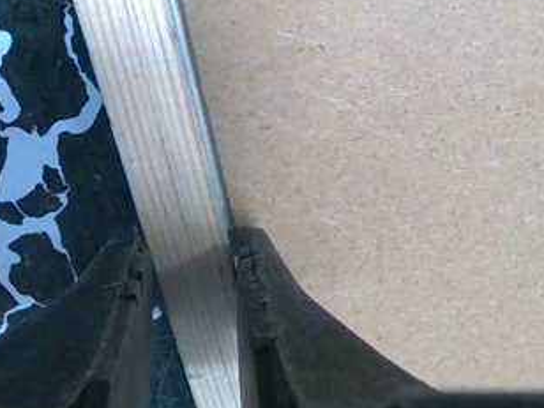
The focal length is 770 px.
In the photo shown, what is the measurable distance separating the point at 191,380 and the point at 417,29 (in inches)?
3.18

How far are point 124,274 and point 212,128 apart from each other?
3.8cm

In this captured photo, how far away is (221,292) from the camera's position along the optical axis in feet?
0.476

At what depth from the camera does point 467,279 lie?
0.541ft

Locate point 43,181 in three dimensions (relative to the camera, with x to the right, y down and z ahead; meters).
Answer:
(-0.045, -0.005, 0.148)

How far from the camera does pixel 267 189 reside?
148 millimetres

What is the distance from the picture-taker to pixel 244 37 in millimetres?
132

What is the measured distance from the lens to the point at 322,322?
9.7 cm

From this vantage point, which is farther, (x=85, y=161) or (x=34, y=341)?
(x=85, y=161)

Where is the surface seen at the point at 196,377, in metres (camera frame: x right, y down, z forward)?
(-0.015, 0.034, 0.154)

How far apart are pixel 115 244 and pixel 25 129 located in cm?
3.1

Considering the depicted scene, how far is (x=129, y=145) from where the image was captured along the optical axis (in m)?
0.127

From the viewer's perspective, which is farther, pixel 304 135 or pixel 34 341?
pixel 304 135

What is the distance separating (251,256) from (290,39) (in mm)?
39

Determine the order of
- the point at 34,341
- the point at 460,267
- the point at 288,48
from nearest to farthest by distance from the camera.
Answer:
the point at 34,341 < the point at 288,48 < the point at 460,267

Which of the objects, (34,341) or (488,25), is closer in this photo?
(34,341)

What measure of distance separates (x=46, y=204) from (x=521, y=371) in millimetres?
112

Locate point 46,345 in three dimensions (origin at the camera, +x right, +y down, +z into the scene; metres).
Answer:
(-0.026, 0.016, 0.086)

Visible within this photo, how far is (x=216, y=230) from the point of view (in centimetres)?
13.8

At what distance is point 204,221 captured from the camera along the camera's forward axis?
13.7 centimetres

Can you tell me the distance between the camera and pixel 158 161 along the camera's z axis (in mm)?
130

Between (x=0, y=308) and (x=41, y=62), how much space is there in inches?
2.22

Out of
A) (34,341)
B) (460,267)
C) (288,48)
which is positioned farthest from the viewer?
(460,267)
